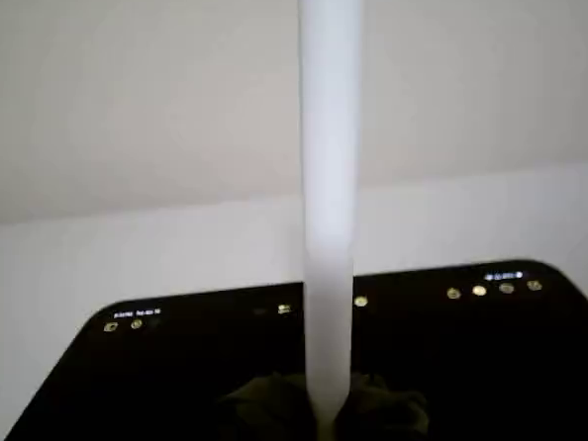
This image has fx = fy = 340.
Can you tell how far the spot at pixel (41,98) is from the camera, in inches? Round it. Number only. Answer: 10
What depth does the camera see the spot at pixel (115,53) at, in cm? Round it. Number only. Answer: 25
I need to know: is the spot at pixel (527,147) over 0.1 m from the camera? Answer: yes
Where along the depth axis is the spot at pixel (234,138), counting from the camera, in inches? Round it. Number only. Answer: 11
